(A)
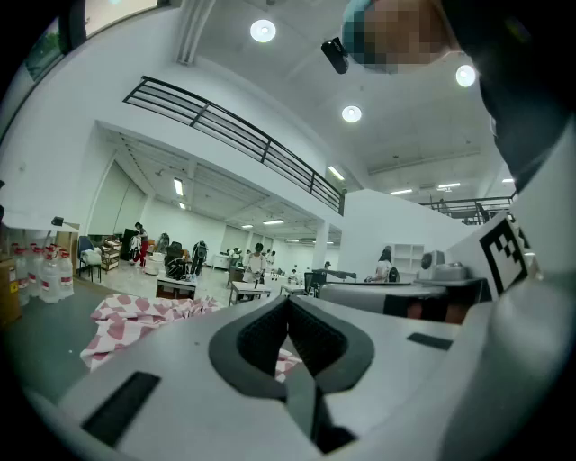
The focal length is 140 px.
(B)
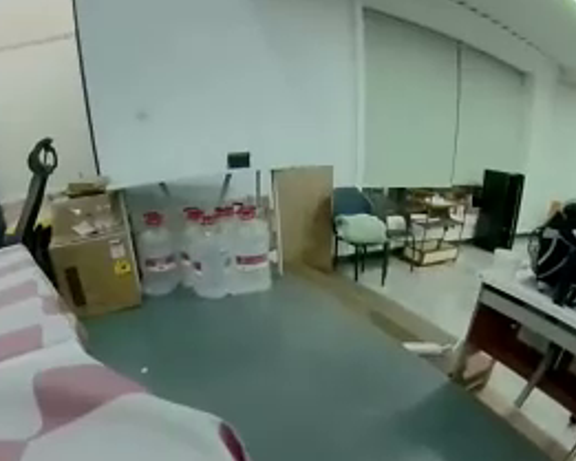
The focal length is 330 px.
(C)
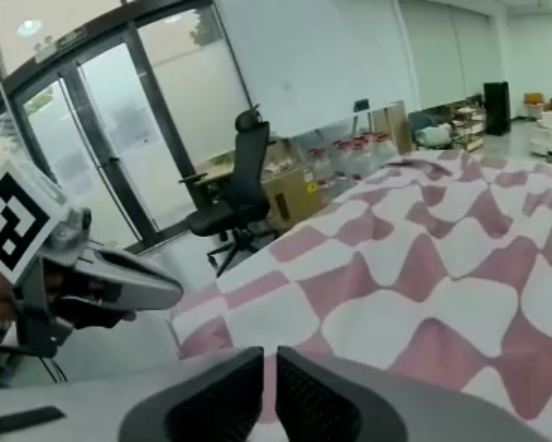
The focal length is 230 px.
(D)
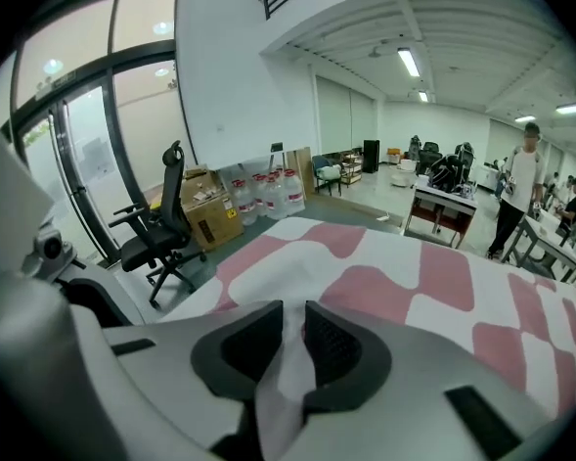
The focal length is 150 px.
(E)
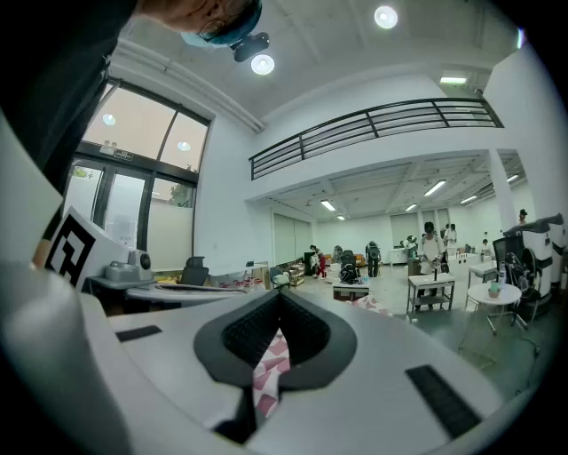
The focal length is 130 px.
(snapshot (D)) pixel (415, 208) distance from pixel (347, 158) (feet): 9
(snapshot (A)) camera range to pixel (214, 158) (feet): 6
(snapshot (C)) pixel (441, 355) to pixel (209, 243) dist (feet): 7
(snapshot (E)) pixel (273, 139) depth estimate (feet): 11
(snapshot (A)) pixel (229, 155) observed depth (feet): 7
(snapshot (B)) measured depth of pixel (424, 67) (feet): 13
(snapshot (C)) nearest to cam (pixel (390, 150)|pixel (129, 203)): pixel (390, 150)
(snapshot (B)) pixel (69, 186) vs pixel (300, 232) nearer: pixel (69, 186)
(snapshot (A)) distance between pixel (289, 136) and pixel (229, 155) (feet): 7
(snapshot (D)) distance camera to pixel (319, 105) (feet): 9
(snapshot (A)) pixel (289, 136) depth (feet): 11
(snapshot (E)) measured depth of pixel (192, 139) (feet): 8
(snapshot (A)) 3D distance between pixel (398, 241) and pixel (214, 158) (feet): 14
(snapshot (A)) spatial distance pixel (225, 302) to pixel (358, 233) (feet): 13
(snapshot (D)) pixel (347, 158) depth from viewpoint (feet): 11
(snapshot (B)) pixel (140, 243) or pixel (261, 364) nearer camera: pixel (261, 364)
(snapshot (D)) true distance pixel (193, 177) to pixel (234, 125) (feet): 3
